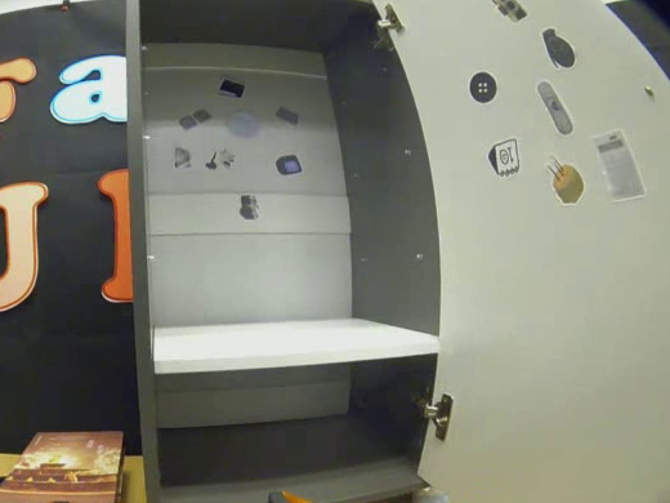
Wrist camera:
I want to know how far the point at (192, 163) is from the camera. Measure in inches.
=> About 28.1 in.
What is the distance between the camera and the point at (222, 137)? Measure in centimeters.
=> Its depth is about 74.3 cm.
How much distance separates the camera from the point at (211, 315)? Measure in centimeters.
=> The point at (211, 315) sits about 69.0 cm away.
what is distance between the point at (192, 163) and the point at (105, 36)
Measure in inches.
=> About 23.7 in.
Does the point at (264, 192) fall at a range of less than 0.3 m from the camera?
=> No.
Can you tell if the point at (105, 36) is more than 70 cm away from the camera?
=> Yes.
